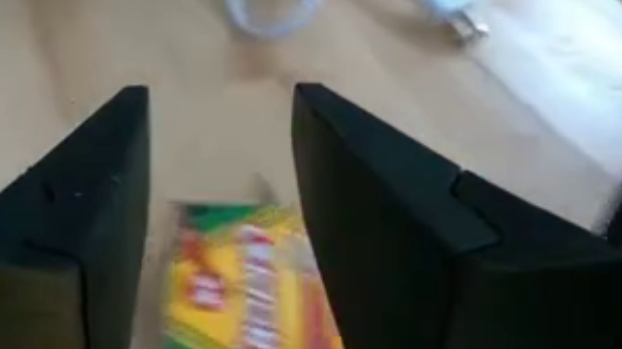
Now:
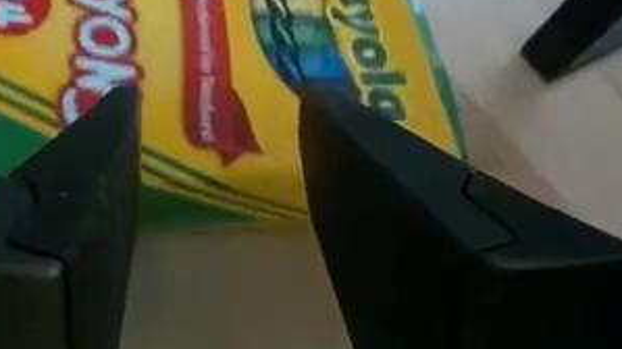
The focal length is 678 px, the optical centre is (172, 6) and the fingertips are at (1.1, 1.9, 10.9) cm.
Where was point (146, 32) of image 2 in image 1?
[280, 310]
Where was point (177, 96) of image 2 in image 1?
out of view
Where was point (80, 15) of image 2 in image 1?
[244, 298]
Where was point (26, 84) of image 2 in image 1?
[217, 339]
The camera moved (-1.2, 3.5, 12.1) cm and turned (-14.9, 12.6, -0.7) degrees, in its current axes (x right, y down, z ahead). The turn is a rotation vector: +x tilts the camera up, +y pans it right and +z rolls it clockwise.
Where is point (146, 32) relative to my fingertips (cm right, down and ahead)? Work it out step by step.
In image 1: (280, 310)
Lens distortion: small
With the camera's turn undone = (280, 310) rotated by (14.9, -12.6, 0.7) degrees = (124, 114)
Disparity in y = 114 - 32 = 82 px
Pixels from centre = 114 - 6 = 108 px
Depth = (focal length * move down - pixels from centre * move ahead) / disparity = (678 * 3.5 - 108 * 12.1) / 82 = (2373 - 1306.8) / 82 = 1066.2 / 82 = 13.0 cm
Right of the camera = (x - centre x) * depth / focal length = (146 - 172) * 13.0 / 678 = -0.5 cm
Down from the camera = (y - centre y) * depth / focal length = (32 - 6) * 13.0 / 678 = 0.5 cm
Offset = (right, down, depth) - fingertips = (-0.5, 0.5, 13.0) - (1.1, 1.9, 10.9) = (-1.6, -1.4, 2.1) cm
Between the fingers? no
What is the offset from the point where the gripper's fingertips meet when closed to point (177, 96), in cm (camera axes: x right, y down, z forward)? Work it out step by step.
In image 1: out of view, so can't triangulate
Depth ≈ 11.9 cm
Right of the camera = (x - centre x) * depth / focal length = (177 - 172) * 11.9 / 678 = 0.1 cm
Down from the camera = (y - centre y) * depth / focal length = (96 - 6) * 11.9 / 678 = 1.6 cm
Offset = (right, down, depth) - fingertips = (0.1, 1.6, 11.9) - (1.1, 1.9, 10.9) = (-1.0, -0.3, 1.0) cm
Between the fingers? maybe
